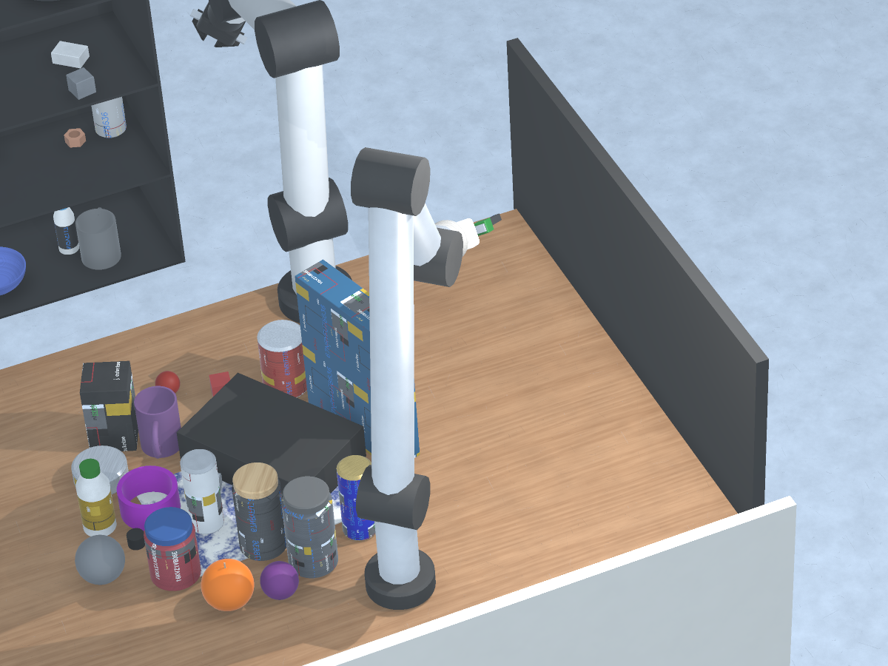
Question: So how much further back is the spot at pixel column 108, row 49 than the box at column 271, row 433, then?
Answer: 1.67 meters

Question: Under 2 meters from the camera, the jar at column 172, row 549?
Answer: no

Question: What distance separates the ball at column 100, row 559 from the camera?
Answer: 4.37 meters

